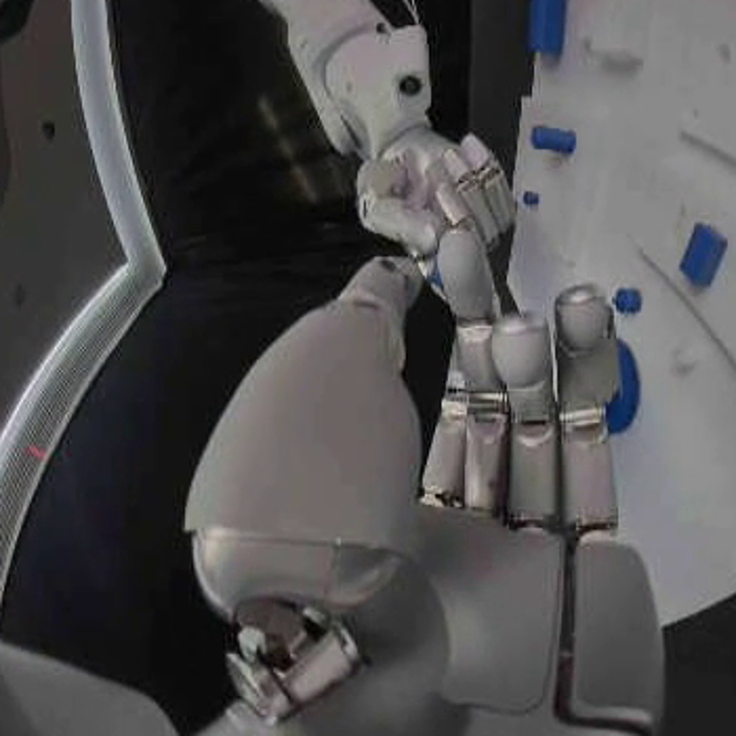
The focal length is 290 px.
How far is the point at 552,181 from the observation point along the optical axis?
0.698 feet

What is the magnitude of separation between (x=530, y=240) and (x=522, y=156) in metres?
0.085

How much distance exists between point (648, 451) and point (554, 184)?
20.8 centimetres

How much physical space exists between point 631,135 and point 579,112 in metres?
0.073

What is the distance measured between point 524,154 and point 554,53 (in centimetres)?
10.3

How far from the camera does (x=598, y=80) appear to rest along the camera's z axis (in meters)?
0.126

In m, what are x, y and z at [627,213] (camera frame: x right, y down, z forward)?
(0.175, -0.083, 0.129)

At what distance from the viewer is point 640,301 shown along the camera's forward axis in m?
0.129

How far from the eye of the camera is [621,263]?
14.4 cm

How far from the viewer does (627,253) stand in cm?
13.6

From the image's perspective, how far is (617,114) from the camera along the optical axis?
11.7 cm

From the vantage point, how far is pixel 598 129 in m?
0.140

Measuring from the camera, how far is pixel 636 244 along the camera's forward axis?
125mm

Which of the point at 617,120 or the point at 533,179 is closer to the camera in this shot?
the point at 617,120

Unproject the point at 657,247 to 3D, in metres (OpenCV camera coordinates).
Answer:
(0.169, -0.055, 0.105)

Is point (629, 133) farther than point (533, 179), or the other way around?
point (533, 179)

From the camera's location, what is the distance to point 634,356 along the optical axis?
5.51 inches

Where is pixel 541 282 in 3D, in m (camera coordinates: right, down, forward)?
(0.200, -0.078, 0.284)

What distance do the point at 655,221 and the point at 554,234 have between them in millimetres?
127

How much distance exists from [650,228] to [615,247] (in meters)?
0.041
